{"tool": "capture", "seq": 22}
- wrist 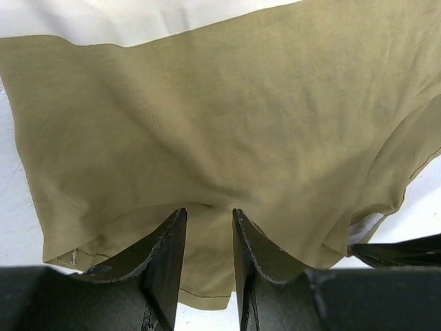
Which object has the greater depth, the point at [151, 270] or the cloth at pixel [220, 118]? I'd go with the cloth at pixel [220, 118].
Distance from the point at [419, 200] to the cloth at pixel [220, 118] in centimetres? About 24.8cm.
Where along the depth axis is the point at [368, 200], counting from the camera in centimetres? About 22.8cm.
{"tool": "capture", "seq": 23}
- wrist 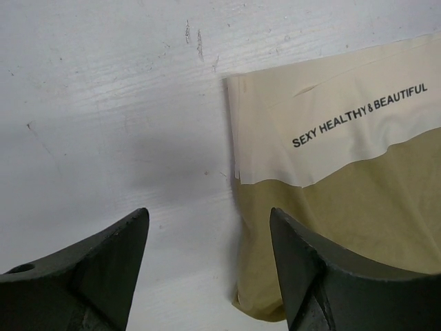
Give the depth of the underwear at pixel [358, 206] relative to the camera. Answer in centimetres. It's 23.6cm away.
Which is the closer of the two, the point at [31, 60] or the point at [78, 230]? Pretty sure it's the point at [31, 60].
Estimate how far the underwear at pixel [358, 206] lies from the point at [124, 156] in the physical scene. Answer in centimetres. Around 20.0cm.
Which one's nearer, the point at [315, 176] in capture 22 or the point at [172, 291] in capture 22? The point at [172, 291] in capture 22 is closer.
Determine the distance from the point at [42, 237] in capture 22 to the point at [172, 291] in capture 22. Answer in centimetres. That's roughly 7.6cm.
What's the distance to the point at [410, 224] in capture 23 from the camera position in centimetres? It's about 25.2cm away.
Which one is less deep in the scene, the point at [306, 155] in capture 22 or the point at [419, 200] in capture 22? The point at [306, 155] in capture 22, it seems.
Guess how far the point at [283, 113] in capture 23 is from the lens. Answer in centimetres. It's about 20.5cm away.
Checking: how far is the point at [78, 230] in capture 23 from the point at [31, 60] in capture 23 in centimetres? About 12.0cm.
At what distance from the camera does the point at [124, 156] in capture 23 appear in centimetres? Roughly 19.3cm.
